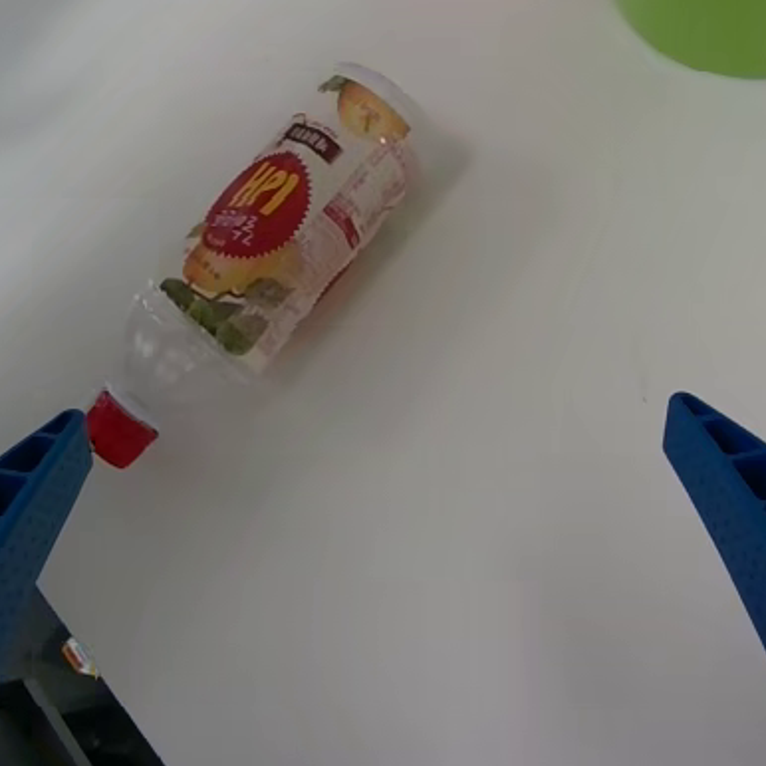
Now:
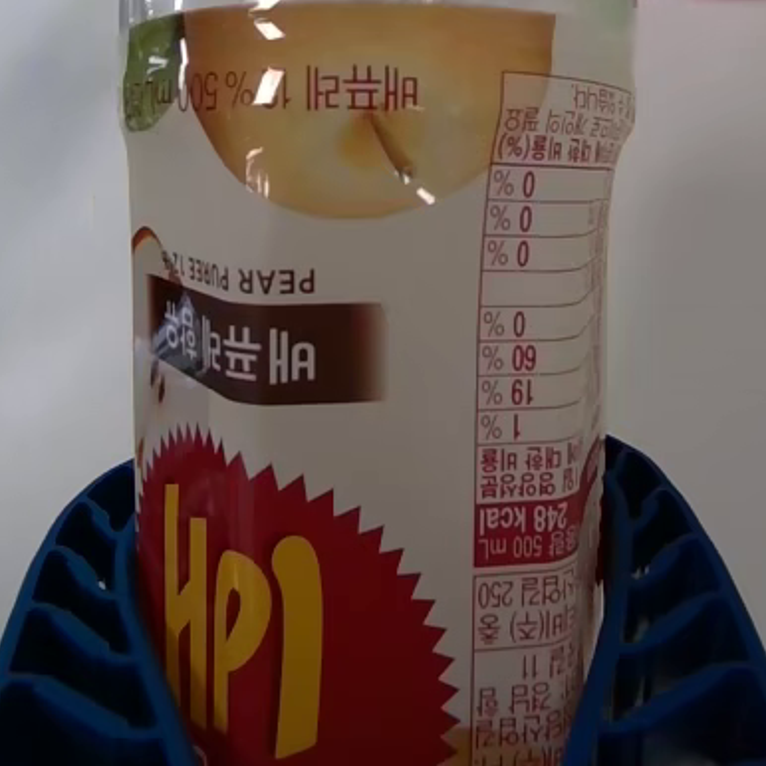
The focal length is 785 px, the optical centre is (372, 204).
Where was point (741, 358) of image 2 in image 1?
[436, 147]
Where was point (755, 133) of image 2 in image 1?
[465, 40]
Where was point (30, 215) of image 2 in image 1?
out of view
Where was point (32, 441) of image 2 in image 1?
out of view
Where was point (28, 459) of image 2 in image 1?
out of view
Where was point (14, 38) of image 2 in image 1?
out of view
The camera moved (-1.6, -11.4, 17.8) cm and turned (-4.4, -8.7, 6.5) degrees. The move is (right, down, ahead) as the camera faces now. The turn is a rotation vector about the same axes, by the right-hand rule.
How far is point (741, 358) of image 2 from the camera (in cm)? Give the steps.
In image 1: (436, 147)
Lens distortion: small
Corrected for the turn = (436, 147) rotated by (4.4, 8.7, -6.5) degrees = (549, 70)
Parallax in y = 70 − 358 = -288 px
Pixels from centre = 70 − 204 = -134 px
Depth = (focal length × move down − pixels from centre × move ahead) ÷ parallax = (785 × (-11.4) − (-134) × 17.8) ÷ (-288) = (-8949 − (-2385.2)) ÷ (-288) = -6563.8 ÷ (-288) = 22.8 cm
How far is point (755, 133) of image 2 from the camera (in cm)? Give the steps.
In image 1: (465, 40)
Lens distortion: small
Corrected for the turn = (465, 40) rotated by (4.4, 8.7, -6.5) degrees = (568, -47)
Parallax in x = 568 − 755 = -187 px
Pixels from centre = 568 − 372 = 196 px
Depth = (focal length × move right − pixels from centre × move ahead) ÷ parallax = (785 × (-1.6) − 196 × 17.8) ÷ (-187) = (-1256 − 3488.8) ÷ (-187) = -4744.8 ÷ (-187) = 25.4 cm
